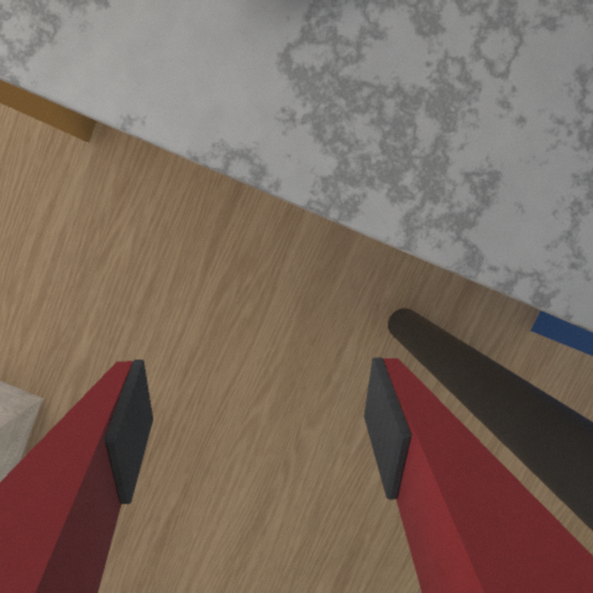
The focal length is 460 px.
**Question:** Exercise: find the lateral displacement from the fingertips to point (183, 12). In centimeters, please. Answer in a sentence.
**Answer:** The horizontal offset in the image from the tool tip to point (183, 12) is 5.2 cm left.

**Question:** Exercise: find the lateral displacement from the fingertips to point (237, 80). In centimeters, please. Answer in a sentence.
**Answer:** The horizontal offset in the image from the tool tip to point (237, 80) is 1.4 cm left.

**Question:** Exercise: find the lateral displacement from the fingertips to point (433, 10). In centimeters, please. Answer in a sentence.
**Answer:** The horizontal offset in the image from the tool tip to point (433, 10) is 12.6 cm right.

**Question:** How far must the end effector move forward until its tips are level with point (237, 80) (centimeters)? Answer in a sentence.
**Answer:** Looking down the gripper's axis, the fingertips are behind point (237, 80) by 30.5 cm.

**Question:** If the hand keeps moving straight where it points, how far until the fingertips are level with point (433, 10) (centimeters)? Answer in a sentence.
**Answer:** The fingertips would draw even with point (433, 10) after a forward move of 31.4 cm.

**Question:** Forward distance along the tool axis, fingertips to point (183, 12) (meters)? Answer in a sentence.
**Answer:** The gripper's remaining advance to be level with point (183, 12) is 0.324 m.

